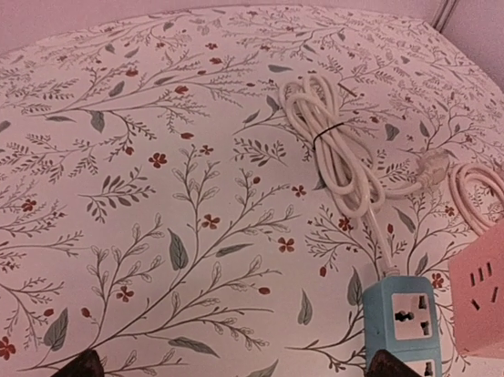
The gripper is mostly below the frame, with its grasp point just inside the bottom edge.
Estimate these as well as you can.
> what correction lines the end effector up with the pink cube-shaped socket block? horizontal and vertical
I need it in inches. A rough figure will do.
5 inches to the right, then 0 inches up
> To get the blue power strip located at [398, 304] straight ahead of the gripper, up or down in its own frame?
down
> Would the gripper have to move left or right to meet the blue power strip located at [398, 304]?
right
